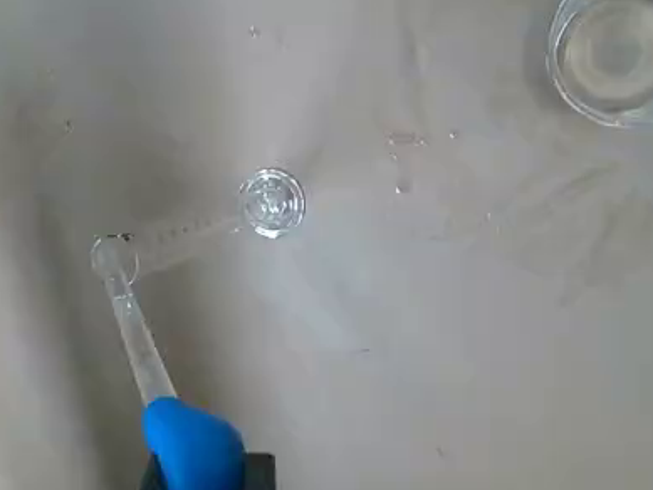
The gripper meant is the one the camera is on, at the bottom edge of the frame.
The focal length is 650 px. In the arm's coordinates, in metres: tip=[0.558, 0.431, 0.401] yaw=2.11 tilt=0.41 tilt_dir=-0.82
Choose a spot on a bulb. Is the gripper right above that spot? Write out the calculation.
Bulb: pixel (195, 474)
Going straight down, the gripper lands at: (437, 230)
Error right in the picture ≈ 0.006 m, after correcting for the viewing angle (in raw pixels, the point is left of the landing spot)
Error up in the picture ≈ 0.015 m, after correcting for the viewing angle (in raw pixels, the point is below the landing spot)
Picture right, in the arm's axes = (cos(yaw), sin(yaw)) = (cos(2.11), sin(2.11)) = (-0.513, 0.858)
Picture up, in the arm's axes = (-sin(yaw), cos(yaw)) = (-0.858, -0.513)
Move = error right · picture right + error up · picture up = 0.006 · (-0.513, 0.858) + 0.015 · (-0.858, -0.513) = (-0.016, -0.003) m
New position = tip + move = (0.558, 0.431) + (-0.016, -0.003) = (0.542, 0.428) m
Length of the move = √((-0.016)² + (-0.003)²) = 0.016 m
Lined up (within 0.02 m)? 0.016 < 0.02, so yes
